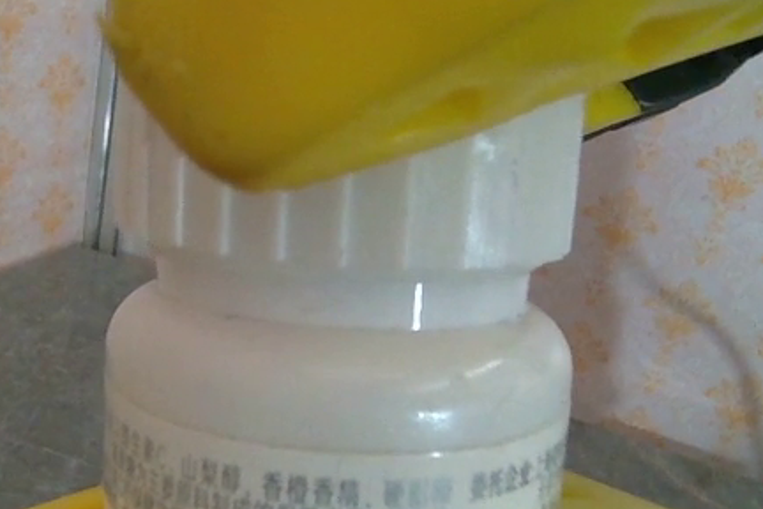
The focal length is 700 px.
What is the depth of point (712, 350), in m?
0.582
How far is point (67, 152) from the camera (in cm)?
67.1
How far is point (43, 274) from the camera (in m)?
0.621
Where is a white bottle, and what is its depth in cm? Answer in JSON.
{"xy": [341, 419], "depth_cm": 5.3}
